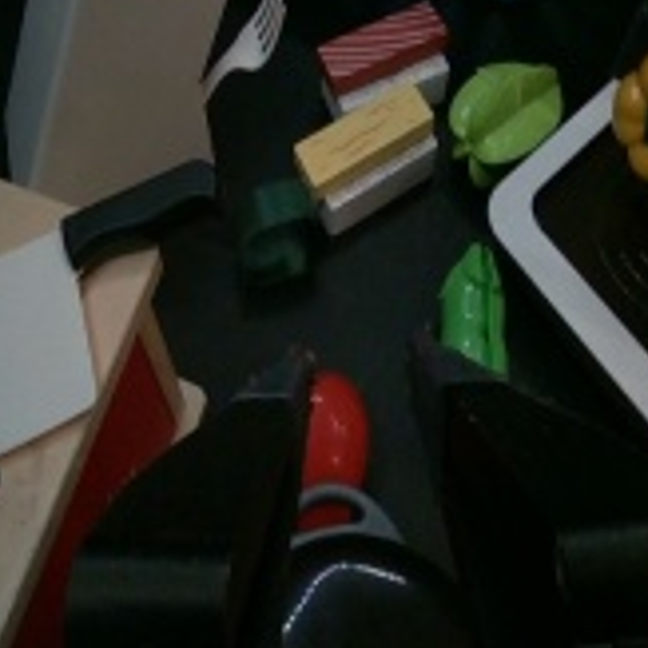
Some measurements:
Input: For this image, determine the depth of the point at (45,399). Answer in m. Roughly is fine.
Output: 0.20
Input: The point at (638,558) and the point at (77,244): which of them is farther from the lens?
Output: point at (77,244)
Input: For the point at (9,506) and the point at (379,447), whose distance to the camera is larger?
Output: point at (379,447)
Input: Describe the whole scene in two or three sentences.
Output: The view looks past two dark gripper jaws at a dimly lit black surface, with a shiny red object between them. Beyond are toy foods in green and yellow-green, two two-layered blocks, a dark green curled piece and a fork. A wooden structure with a dark-handled, pale flat-bladed utensil is on the left, and a white-rimmed dark tray or pan is on the right.
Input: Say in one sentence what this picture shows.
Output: A dark gripper reaches over a black surface scattered with toy food, blocks and kitchen items.
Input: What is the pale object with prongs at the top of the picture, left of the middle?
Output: It is a fork.
Input: Which of these two is further from the camera: the point at (562,196), the red toy near (327,439)?
Output: point at (562,196)
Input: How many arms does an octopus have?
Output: Eight arms
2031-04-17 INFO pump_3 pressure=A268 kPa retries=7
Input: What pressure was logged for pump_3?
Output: The logged pressure was A268 kPa.
